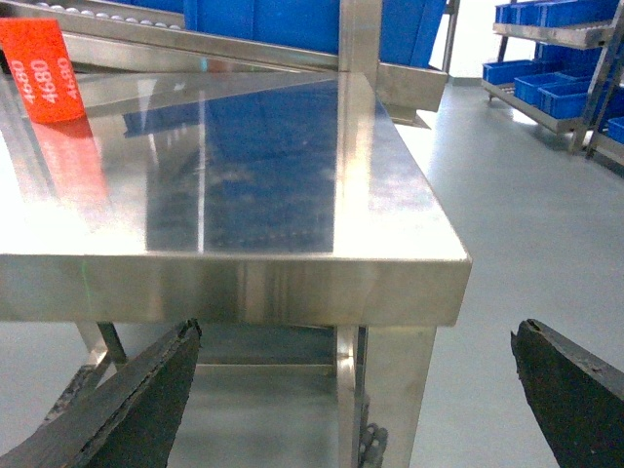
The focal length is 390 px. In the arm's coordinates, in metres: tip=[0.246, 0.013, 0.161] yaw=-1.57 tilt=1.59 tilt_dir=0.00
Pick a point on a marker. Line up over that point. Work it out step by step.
Marker: pixel (42, 69)
Spot straight below the gripper: (347, 405)
Gap right in the picture ≈ -0.258 m
Gap up in the picture ≈ 0.292 m
Picture right, in the arm's axes = (cos(yaw), sin(yaw)) = (cos(-1.57), sin(-1.57)) = (0.001, -1.000)
Picture up, in the arm's axes = (-sin(yaw), cos(yaw)) = (1.000, 0.001)
Move = gap right × picture right + gap up × picture up = -0.258 × (0.001, -1.000) + 0.292 × (1.000, 0.001) = (0.292, 0.258) m
Goal = tip + move = (0.246, 0.013) + (0.292, 0.258) = (0.538, 0.271) m
Length of the move = √(0.292² + 0.258²) = 0.390 m
Lined up already (within 0.02 m)? 0.390 ≥ 0.02, so no
